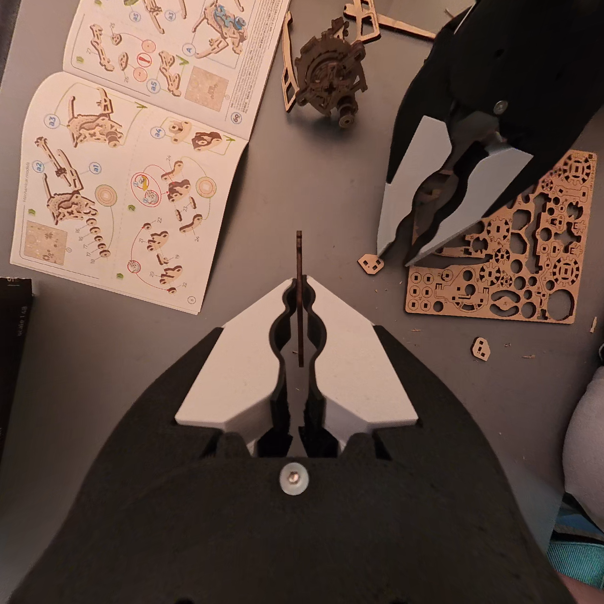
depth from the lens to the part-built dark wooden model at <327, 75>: 17 cm
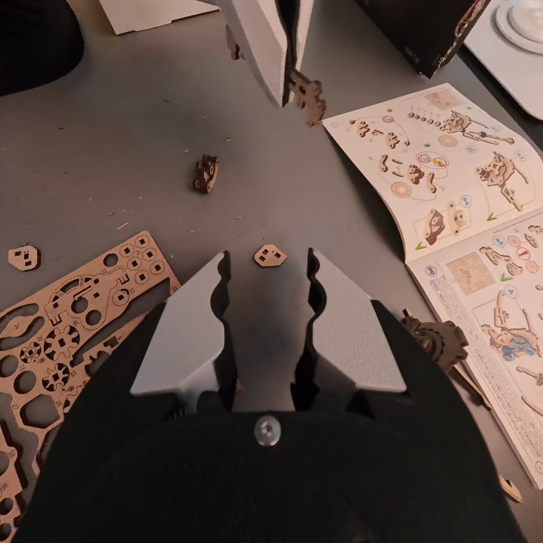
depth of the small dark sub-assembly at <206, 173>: 18 cm
